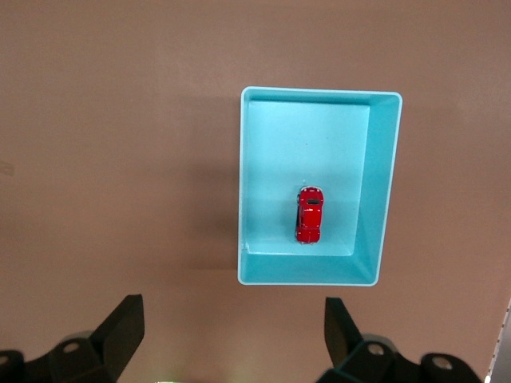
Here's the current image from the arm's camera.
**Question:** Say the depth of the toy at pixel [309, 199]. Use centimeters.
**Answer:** 56.0

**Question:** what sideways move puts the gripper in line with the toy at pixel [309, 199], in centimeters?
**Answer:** right by 10.9

